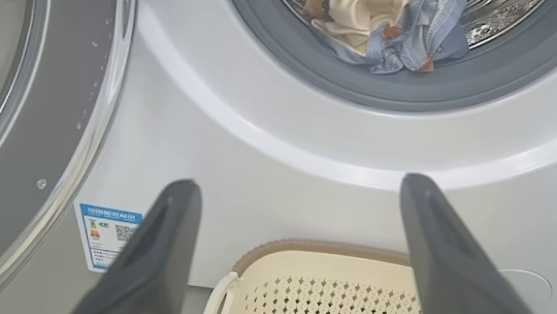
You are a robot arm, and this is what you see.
The picture puts the spot at pixel column 532, row 279 at a depth of 51.8 cm.
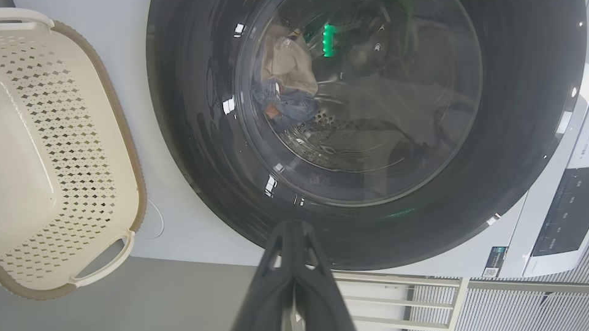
The picture puts the spot at pixel column 70, row 265 at a depth of 36.1 cm.
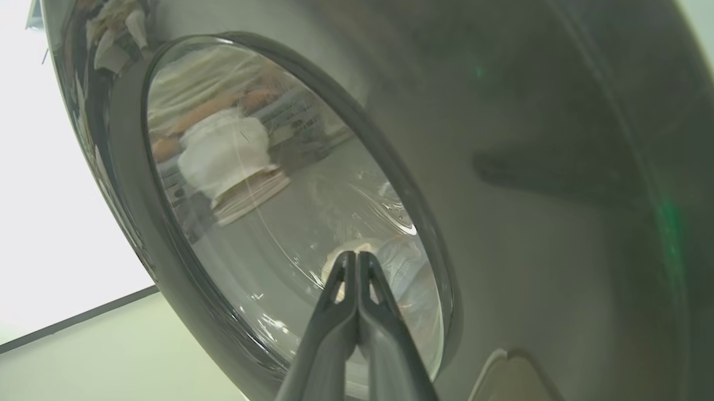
The picture puts the spot at pixel column 7, row 208 at a depth of 121.4 cm.
